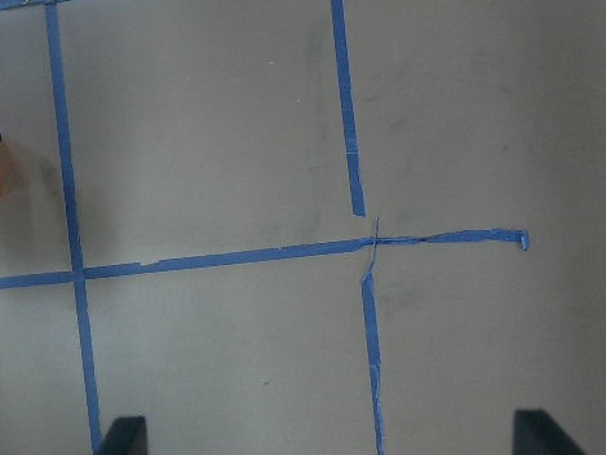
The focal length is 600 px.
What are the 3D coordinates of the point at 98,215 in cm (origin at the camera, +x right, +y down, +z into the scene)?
(-17.5, -1.1, 50.7)

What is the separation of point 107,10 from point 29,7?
6.9 centimetres

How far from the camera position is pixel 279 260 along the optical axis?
1.663 ft

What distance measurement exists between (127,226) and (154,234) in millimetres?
24

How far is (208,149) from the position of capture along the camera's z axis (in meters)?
0.50

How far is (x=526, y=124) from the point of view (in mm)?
498

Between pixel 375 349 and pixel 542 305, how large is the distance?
0.14 meters

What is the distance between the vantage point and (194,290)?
20.06 inches

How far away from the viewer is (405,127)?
0.50 m

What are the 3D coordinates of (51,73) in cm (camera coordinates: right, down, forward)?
(-21.5, -13.2, 50.2)

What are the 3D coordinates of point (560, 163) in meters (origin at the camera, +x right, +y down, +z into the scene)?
(0.211, -0.053, 0.499)

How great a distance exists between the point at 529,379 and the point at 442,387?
0.07m

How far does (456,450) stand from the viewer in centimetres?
51.2

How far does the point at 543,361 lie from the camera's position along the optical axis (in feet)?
1.66

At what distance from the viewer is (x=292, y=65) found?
0.50 meters

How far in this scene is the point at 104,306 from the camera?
511mm

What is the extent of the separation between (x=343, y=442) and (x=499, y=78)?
33.1 cm

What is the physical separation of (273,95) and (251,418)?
0.900 ft
